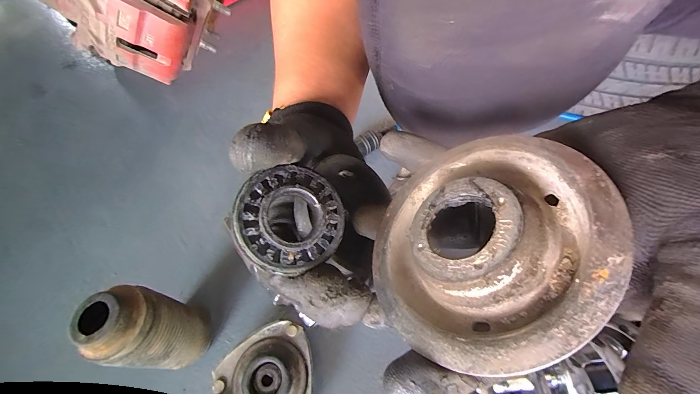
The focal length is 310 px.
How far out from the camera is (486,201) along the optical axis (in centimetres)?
12.4

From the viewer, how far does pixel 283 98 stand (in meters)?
0.249

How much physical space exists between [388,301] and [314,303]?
3.7 cm

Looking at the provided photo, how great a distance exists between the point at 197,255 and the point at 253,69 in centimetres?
46.7

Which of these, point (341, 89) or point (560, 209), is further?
point (341, 89)

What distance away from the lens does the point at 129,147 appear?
24.48 inches

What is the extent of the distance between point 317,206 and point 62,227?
60.6 cm

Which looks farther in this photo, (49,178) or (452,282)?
(49,178)

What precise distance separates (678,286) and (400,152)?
113 millimetres

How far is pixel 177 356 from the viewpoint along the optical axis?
1.188 ft

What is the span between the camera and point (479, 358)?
0.109 m

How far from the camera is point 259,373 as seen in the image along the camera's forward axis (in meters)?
0.372

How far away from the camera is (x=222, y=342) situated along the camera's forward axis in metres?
0.429

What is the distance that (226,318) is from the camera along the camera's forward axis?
44.6 centimetres

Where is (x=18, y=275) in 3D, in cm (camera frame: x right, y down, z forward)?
(-53.4, 12.7, 49.9)

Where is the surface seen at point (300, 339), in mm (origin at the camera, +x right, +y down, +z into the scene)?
(-63, 184, 400)

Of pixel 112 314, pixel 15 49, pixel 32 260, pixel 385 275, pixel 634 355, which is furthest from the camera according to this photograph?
pixel 15 49

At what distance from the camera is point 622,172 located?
0.116 metres

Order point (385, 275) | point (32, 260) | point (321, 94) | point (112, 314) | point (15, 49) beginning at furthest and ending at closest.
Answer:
point (15, 49) > point (32, 260) > point (112, 314) > point (321, 94) > point (385, 275)

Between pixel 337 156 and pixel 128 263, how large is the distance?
482mm

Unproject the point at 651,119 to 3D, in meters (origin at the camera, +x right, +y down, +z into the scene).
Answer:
(0.123, -0.032, 0.126)

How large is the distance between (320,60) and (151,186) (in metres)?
0.481

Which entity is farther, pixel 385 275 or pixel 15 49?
pixel 15 49
